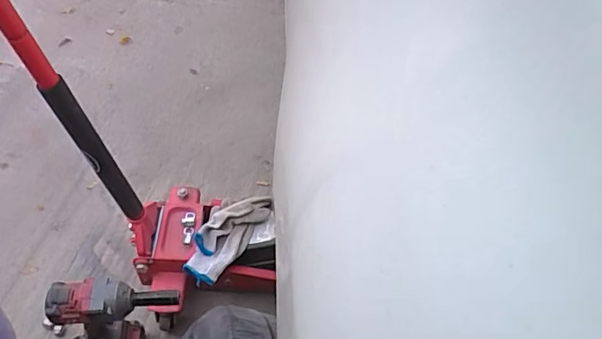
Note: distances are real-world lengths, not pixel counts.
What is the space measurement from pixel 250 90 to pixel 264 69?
5.83 inches

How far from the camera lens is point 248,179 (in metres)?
1.384

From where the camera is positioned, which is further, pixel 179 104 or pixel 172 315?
pixel 179 104

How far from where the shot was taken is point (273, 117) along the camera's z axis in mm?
1472

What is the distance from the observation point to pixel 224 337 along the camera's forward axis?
0.527 metres

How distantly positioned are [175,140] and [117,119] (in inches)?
8.54

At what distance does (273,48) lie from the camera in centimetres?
173.1

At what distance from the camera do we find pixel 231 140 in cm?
142.0

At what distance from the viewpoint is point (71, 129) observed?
813 mm

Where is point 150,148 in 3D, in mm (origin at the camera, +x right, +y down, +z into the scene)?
(-434, -62, 1415)

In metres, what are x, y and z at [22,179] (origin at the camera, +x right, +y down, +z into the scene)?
(-0.777, 0.029, 1.338)

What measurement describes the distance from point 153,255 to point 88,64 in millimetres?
887

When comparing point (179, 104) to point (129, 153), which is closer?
point (129, 153)

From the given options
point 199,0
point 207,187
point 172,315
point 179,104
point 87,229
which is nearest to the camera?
point 172,315

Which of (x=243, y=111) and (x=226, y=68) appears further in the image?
(x=226, y=68)

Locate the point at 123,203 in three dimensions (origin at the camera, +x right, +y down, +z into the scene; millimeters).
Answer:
(-350, 66, 960)

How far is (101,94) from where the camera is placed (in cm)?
156.4

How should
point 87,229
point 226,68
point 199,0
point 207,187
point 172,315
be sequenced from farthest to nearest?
point 199,0 > point 226,68 > point 207,187 > point 87,229 > point 172,315

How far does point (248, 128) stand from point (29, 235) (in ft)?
2.124

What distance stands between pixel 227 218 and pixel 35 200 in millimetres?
619

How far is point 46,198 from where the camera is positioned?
131.3cm

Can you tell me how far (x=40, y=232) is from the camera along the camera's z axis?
1.237 metres

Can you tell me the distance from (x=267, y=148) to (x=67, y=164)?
568mm
